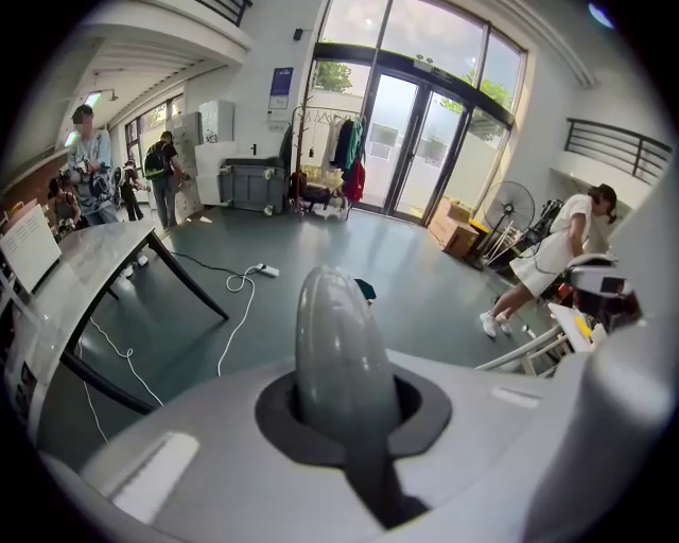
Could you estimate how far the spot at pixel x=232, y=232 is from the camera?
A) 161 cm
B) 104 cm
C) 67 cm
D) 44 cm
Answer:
A
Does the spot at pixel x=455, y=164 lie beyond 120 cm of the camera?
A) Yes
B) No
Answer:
A
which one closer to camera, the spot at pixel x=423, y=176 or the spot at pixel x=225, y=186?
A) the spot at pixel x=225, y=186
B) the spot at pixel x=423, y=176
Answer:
A
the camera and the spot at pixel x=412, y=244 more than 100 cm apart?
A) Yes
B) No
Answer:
A
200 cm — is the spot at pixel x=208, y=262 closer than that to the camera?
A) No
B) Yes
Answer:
B
